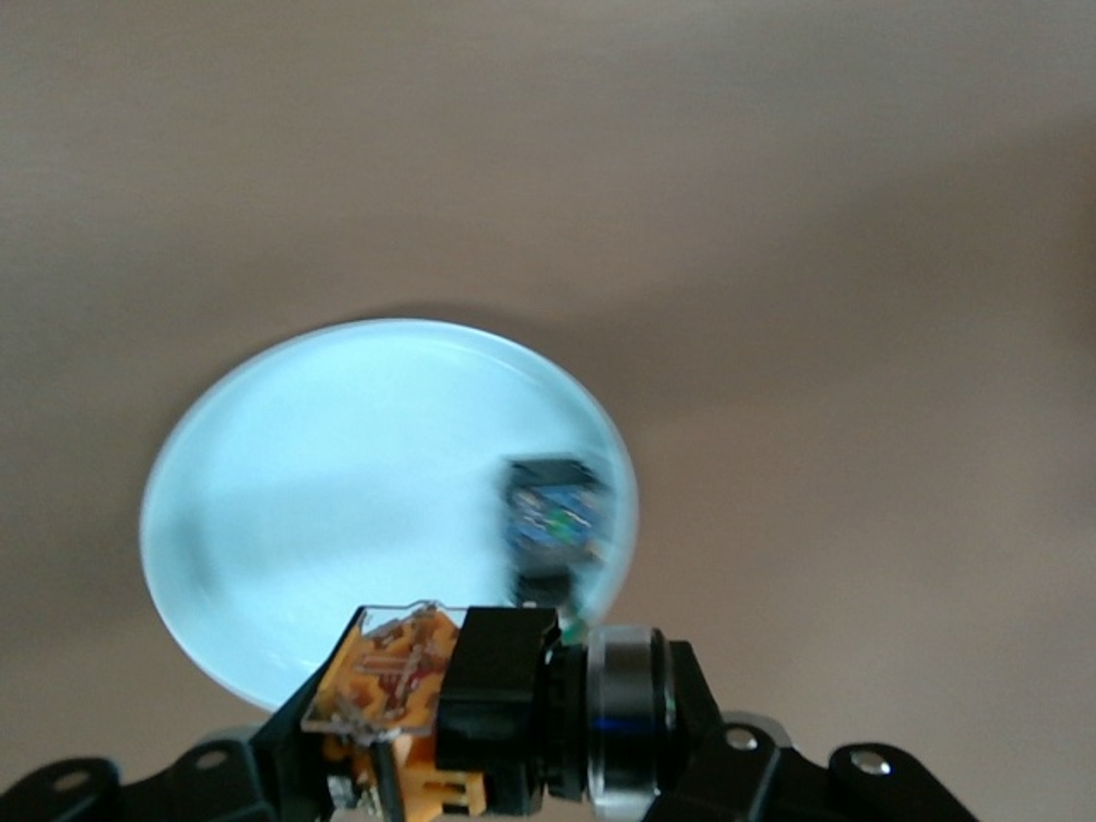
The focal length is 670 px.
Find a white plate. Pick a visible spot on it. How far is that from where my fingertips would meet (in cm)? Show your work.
Where the fingertips would meet: pixel (511, 669), depth: about 16.4 cm
White plate: pixel (329, 483), depth: about 25.7 cm
Forward = object depth - fingertip depth = 25.7 - 16.4 = 9.3 cm
Right of the fingertips: about -7.6 cm
Down from the fingertips: about -3.7 cm
Distance = sqrt(forward^2 + right^2 + down^2) = sqrt(9.3^2 + (-7.6)^2 + (-3.7)^2) = 12.6 cm
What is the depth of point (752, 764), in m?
0.104
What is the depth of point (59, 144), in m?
0.194
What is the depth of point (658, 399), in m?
0.284
